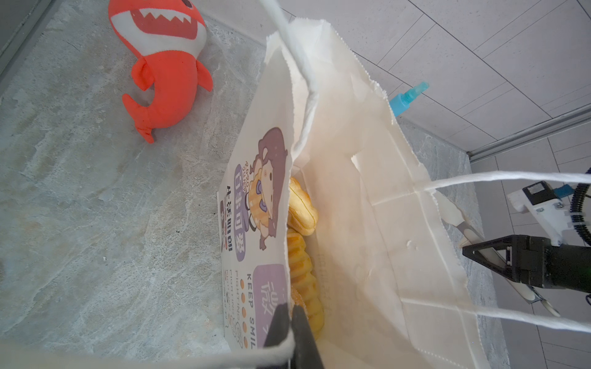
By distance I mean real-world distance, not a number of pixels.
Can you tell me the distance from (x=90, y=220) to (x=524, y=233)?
109.0cm

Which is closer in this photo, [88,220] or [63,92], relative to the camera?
[88,220]

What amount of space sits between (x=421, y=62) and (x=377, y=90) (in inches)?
19.47

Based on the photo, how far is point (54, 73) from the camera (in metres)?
0.29

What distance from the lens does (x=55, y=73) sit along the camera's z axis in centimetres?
29.2

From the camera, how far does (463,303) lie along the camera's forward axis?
15.0cm

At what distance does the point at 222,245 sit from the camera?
292mm

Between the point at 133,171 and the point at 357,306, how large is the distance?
0.35 m

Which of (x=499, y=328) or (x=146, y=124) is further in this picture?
(x=499, y=328)

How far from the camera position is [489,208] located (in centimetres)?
74.9

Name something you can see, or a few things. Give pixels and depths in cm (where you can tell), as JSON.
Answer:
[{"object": "red plush shark", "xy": [163, 64], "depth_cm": 29.3}, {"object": "white paper bag", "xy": [368, 224]}, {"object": "blue bottle", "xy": [408, 97]}]

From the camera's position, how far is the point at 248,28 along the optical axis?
0.46m

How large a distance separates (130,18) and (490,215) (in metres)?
1.09

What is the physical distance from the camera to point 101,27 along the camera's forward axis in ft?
1.09

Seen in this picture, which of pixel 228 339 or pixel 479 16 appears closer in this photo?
pixel 228 339

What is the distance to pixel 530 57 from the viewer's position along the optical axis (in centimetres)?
47.4

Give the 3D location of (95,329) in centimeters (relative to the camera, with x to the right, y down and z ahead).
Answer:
(-22.9, 15.1, 24.6)

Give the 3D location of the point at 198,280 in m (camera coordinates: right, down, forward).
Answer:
(-0.129, 0.118, 0.303)
